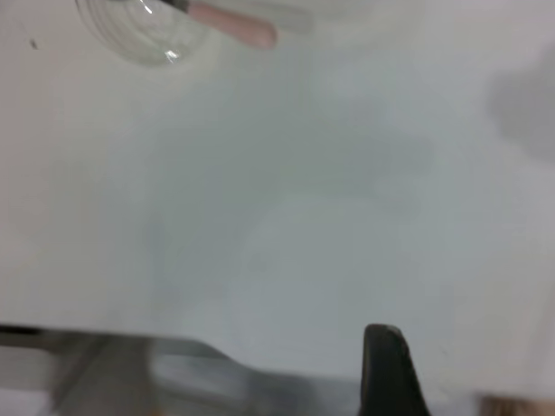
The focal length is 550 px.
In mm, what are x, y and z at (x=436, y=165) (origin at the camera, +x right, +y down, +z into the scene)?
(90, -24, 313)

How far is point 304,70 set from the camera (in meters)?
0.32

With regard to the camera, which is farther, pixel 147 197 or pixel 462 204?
pixel 147 197

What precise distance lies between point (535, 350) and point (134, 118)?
0.972ft

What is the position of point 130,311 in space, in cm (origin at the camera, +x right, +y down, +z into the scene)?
(-12.1, 8.5, 45.3)

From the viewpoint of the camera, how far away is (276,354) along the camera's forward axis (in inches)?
16.27

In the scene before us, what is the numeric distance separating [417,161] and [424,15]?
7.8cm

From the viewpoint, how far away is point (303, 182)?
348 millimetres

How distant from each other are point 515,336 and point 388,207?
4.38 inches

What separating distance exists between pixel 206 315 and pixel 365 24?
0.24 m

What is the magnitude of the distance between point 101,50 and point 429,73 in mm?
211

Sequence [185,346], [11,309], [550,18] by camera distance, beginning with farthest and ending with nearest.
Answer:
[185,346] > [11,309] > [550,18]

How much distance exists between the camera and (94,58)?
0.37 metres

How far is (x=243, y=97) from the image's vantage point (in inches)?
13.36

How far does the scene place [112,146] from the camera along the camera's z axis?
0.39 meters

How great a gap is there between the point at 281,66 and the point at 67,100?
16.7 cm

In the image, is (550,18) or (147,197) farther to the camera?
(147,197)

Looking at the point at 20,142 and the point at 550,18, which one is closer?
the point at 550,18

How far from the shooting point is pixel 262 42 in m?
0.28

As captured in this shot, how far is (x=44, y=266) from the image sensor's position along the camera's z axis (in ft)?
1.54

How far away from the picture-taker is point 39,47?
0.38m

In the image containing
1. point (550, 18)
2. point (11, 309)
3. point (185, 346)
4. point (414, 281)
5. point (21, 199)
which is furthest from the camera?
point (185, 346)

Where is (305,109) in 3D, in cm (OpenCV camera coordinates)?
(1.6, -5.8, 32.8)
